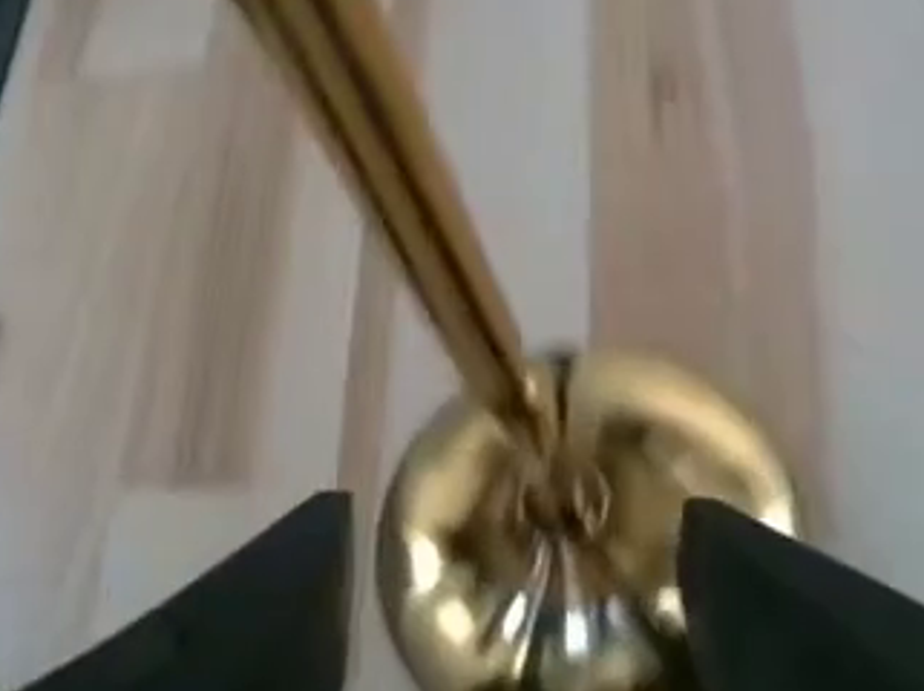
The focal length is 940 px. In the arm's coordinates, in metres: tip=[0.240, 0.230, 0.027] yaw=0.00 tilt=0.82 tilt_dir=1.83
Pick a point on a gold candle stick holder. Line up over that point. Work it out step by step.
Gold candle stick holder: pixel (582, 551)
Where the gripper would land: (553, 568)
Offset right in the picture ≈ 0.004 m
Offset up in the picture ≈ 0.002 m
Picture right, in the arm's axes = (cos(yaw), sin(yaw)) = (cos(0.00), sin(0.00)) = (1.000, 0.000)
Picture up, in the arm's axes = (-sin(yaw), cos(yaw)) = (0.000, 1.000)
Move = offset right × picture right + offset up × picture up = 0.004 × (1.000, 0.000) + 0.002 × (0.000, 1.000) = (0.004, 0.002) m
New position = tip + move = (0.240, 0.230) + (0.004, 0.002) = (0.244, 0.232) m
Distance to move = √(0.004² + 0.002²) = 0.004 m
Already lined up (within 0.02 m)? 0.004 < 0.02, so yes
